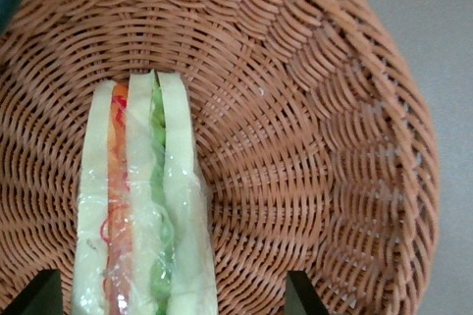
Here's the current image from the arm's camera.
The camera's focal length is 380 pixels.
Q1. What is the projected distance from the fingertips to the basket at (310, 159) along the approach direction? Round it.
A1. roughly 0.06m

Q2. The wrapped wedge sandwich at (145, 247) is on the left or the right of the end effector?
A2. left

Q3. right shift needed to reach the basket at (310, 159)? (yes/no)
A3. yes

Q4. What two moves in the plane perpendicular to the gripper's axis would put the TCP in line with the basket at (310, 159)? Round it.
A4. right by 0.07m, up by 0.04m

